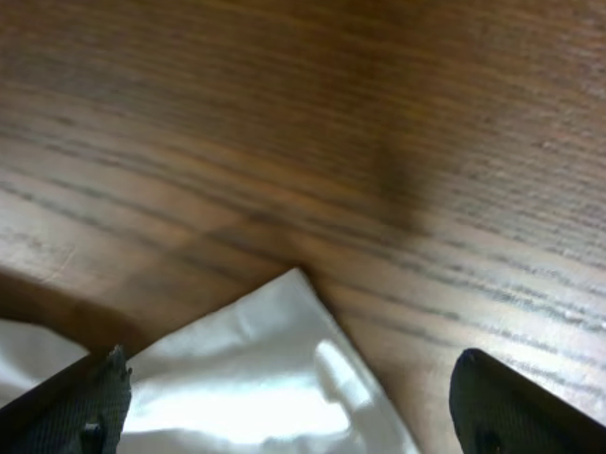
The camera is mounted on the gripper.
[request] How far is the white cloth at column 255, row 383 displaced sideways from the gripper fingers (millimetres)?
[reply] left by 10 mm
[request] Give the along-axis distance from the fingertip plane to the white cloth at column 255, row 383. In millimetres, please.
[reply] 30 mm
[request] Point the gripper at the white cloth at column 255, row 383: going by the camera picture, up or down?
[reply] down
